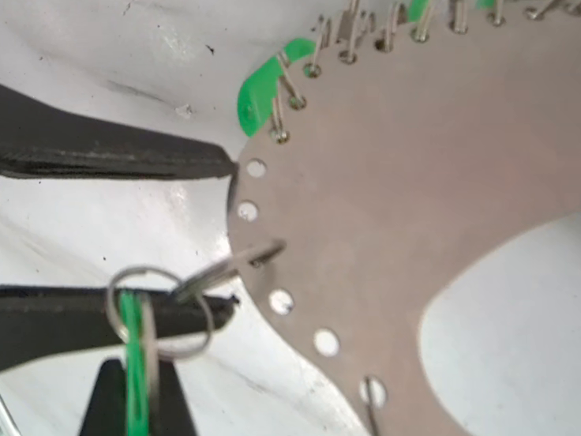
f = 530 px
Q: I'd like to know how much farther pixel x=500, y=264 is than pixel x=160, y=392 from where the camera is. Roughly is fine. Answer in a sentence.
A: Measured from the camera, pixel x=500, y=264 sits behind pixel x=160, y=392 by 106 millimeters.
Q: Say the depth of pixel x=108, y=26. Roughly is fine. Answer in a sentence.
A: The camera sees pixel x=108, y=26 at a depth of 212 millimeters.
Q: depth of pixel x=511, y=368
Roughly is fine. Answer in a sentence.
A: Along the camera's viewing axis, pixel x=511, y=368 is 199 millimeters out.
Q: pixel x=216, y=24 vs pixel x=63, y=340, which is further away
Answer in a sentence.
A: Between pixel x=216, y=24 and pixel x=63, y=340, the more distant from the lens is pixel x=216, y=24.
